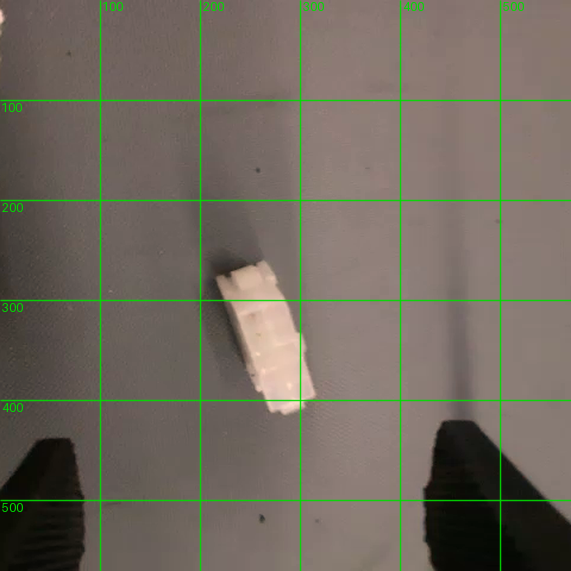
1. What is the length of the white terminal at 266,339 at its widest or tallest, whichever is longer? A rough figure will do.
30mm
